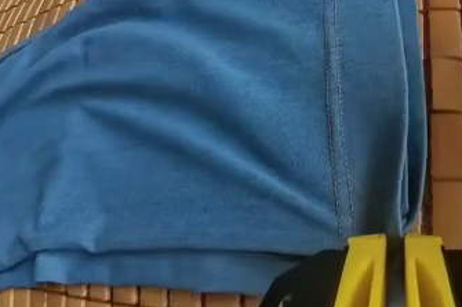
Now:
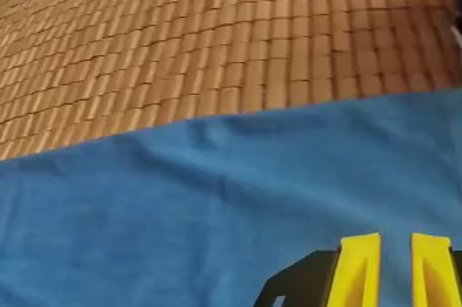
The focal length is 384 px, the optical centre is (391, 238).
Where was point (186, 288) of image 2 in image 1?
out of view
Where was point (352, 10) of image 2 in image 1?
out of view
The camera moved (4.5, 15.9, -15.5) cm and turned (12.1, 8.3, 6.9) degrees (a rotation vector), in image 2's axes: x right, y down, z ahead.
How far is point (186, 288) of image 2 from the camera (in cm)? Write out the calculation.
Same point in image 1: out of view, so can't triangulate
Depth ≈ 25.6 cm
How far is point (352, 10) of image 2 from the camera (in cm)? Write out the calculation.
Same point in image 1: out of view, so can't triangulate
Depth ≈ 37.8 cm
